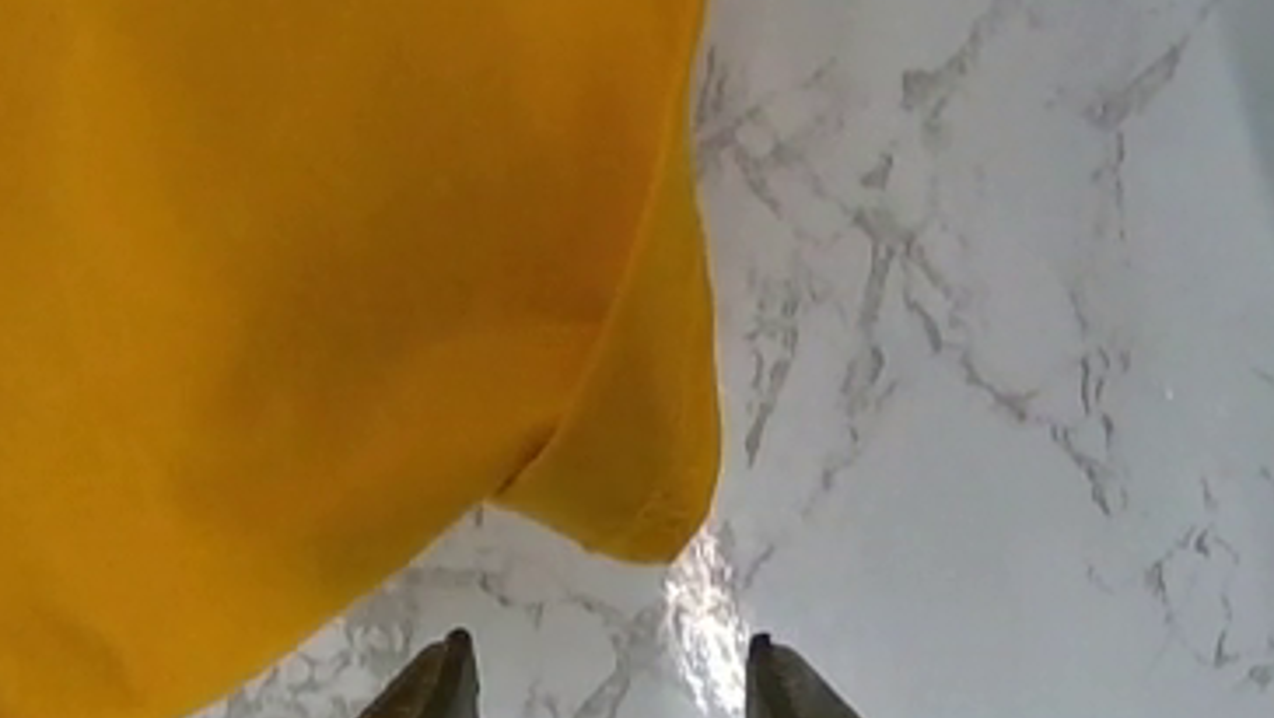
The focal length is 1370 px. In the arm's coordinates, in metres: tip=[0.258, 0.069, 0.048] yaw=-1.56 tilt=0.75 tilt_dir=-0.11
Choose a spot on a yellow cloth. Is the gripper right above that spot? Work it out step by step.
Yellow cloth: pixel (99, 82)
Where the gripper would land: (580, 604)
Gap right in the image ~ -0.058 m
Gap up in the image ~ 0.068 m
Image right, in the arm's axes = (cos(yaw), sin(yaw)) = (cos(-1.56), sin(-1.56)) = (0.011, -1.000)
Image up, in the arm's axes = (-sin(yaw), cos(yaw)) = (1.000, 0.011)
Move = gap right * image right + gap up * image up = -0.058 * (0.011, -1.000) + 0.068 * (1.000, 0.011) = (0.067, 0.059) m
Target = tip + move = (0.258, 0.069) + (0.067, 0.059) = (0.325, 0.128) m
Length of the move = sqrt(0.067**2 + 0.059**2) = 0.089 m
Lined up (within 0.02 m)? 0.089 >= 0.02, so no
